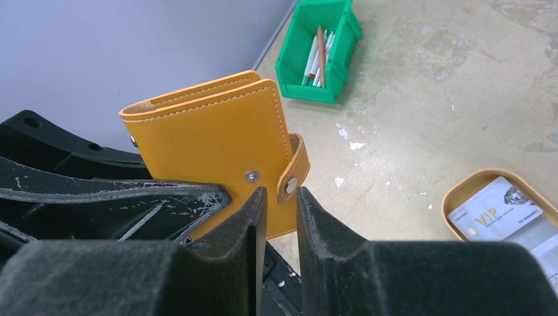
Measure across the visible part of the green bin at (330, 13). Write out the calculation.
Physical size ≈ 12.9 cm
Edges: (285, 37), (350, 59)
Apparent size = √((350 - 285)² + (59 - 37)²) = 69 px
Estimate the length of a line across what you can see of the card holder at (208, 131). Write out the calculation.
Physical size ≈ 7.5 cm
Edges: (170, 180), (302, 141)
Apparent size = √((302 - 170)² + (180 - 141)²) = 138 px
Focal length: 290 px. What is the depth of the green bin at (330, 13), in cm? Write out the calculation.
Distance from the camera = focal length × physical size / apparent size = 290 × 12.9 / 69 = 54.2 cm
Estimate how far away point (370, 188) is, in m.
0.48
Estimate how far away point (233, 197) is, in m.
0.16
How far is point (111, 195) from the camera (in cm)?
13.9
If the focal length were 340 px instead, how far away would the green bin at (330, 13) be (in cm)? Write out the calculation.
Distance from the camera = focal length × physical size / apparent size = 340 × 12.9 / 69 = 63.6 cm
